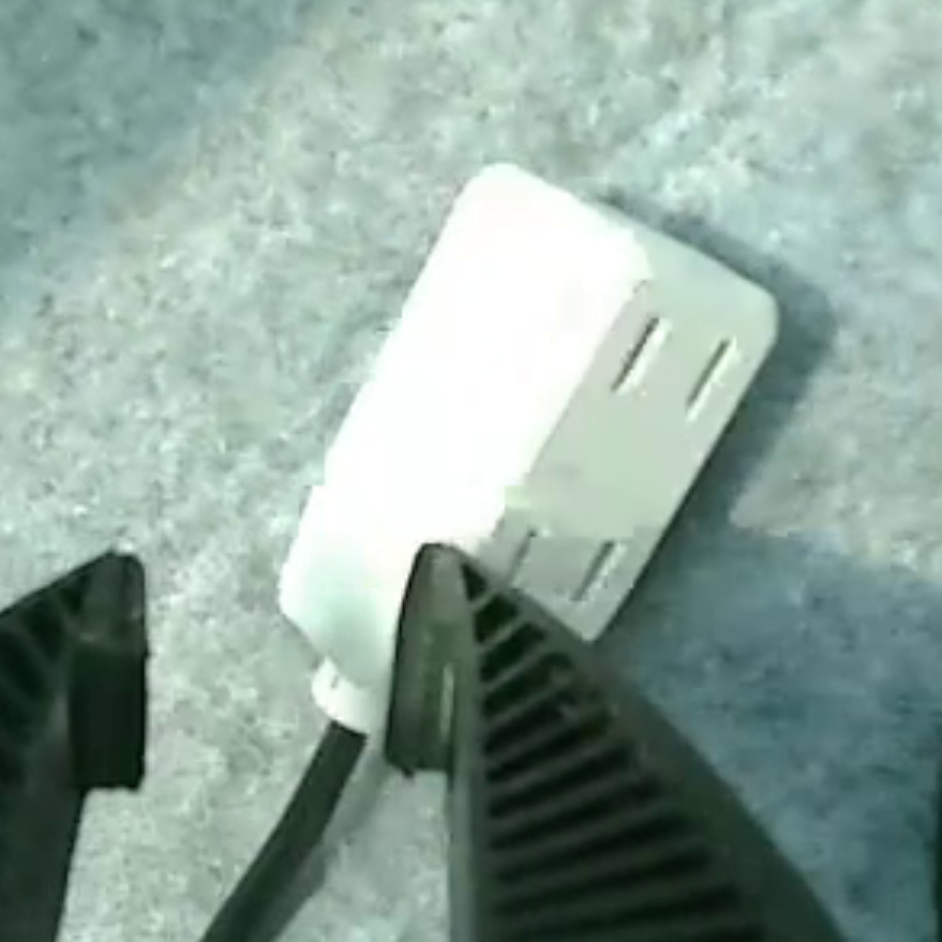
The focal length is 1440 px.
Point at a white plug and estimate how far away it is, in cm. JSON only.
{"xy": [567, 361], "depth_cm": 13.7}
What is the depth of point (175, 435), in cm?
16.2
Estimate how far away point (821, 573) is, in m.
0.155
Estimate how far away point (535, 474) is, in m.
0.139
